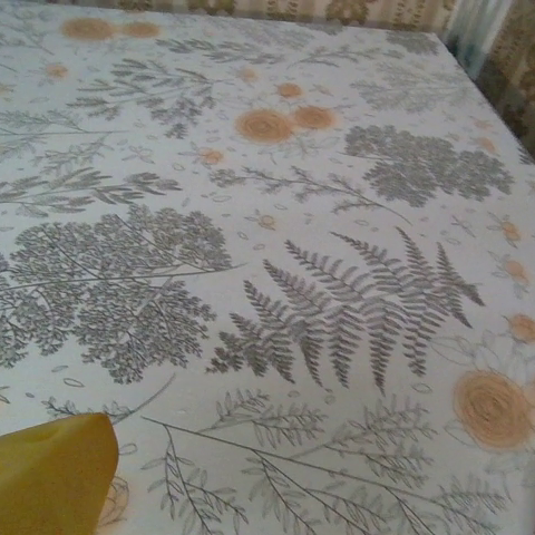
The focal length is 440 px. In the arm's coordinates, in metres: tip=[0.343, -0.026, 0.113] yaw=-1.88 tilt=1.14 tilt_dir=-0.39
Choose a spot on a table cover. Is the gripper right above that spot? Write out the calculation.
Table cover: pixel (270, 244)
Where the gripper would land: (288, 520)
Gap right in the image ~ -0.016 m
Gap up in the image ~ 0.140 m
Image right, in the arm's axes = (cos(yaw), sin(yaw)) = (cos(-1.88), sin(-1.88)) = (-0.304, -0.953)
Image up, in the arm's axes = (-sin(yaw), cos(yaw)) = (0.953, -0.304)
Move = gap right * image right + gap up * image up = -0.016 * (-0.304, -0.953) + 0.140 * (0.953, -0.304) = (0.138, -0.027) m
Target = tip + move = (0.343, -0.026) + (0.138, -0.027) = (0.481, -0.053) m
Distance to move = sqrt(0.138**2 + (-0.027)**2) = 0.141 m
Lined up (within 0.02 m)? 0.141 >= 0.02, so no
